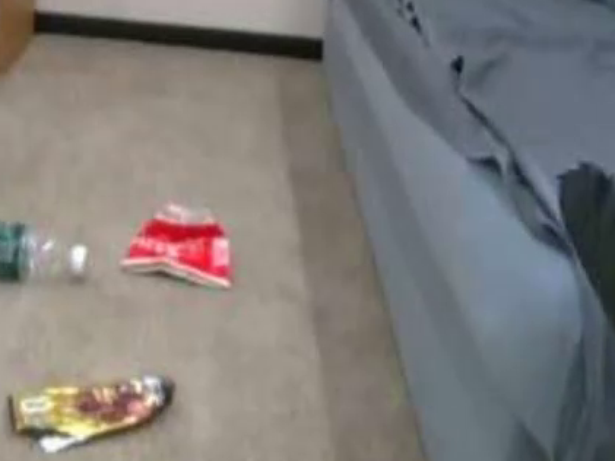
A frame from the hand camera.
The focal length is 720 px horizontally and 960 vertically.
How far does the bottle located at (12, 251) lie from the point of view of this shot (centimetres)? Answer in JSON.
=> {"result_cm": 104.6}
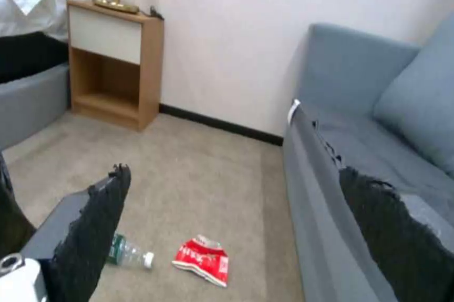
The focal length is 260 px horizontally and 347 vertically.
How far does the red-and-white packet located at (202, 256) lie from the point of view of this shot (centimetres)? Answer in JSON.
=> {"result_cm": 78.7}
